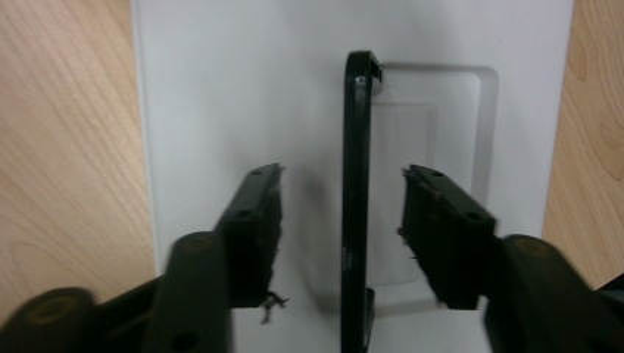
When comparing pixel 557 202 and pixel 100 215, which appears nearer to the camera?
pixel 100 215

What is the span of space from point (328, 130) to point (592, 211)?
17.8 centimetres

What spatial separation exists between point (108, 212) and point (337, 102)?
112mm

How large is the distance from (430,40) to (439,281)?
0.306 feet

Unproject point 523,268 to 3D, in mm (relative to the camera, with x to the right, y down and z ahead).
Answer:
(40, 18, 61)

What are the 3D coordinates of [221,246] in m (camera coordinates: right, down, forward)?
(-0.019, 0.015, 0.069)

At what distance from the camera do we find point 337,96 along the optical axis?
0.124 metres

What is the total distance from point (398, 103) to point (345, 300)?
0.259ft

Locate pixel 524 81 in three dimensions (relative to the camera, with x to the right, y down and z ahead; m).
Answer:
(0.091, -0.040, 0.136)

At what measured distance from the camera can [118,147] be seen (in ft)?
0.455

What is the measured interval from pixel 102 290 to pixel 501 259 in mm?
164

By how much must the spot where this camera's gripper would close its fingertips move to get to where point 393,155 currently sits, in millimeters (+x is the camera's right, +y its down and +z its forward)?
(25, -15, 21)

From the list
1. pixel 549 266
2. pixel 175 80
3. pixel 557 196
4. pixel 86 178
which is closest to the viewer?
pixel 549 266

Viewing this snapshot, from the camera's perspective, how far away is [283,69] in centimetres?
12.0

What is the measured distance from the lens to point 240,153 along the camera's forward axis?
0.122m

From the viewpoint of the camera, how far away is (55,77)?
0.130 meters

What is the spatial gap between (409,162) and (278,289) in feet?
0.252

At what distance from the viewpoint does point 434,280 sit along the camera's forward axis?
84mm

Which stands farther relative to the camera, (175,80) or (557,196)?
(557,196)

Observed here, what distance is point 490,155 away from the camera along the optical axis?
5.52 inches

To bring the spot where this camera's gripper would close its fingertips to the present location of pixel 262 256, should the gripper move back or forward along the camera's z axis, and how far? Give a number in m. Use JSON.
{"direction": "back", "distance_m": 0.038}

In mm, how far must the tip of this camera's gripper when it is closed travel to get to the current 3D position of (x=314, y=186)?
19

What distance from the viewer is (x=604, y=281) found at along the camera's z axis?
0.202 metres

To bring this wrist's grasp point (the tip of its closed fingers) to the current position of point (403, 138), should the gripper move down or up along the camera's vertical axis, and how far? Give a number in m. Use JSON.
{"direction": "up", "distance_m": 0.022}

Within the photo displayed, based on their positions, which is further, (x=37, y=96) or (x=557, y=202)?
(x=557, y=202)

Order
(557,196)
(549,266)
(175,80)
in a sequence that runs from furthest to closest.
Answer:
(557,196), (175,80), (549,266)

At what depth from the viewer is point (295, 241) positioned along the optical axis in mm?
132
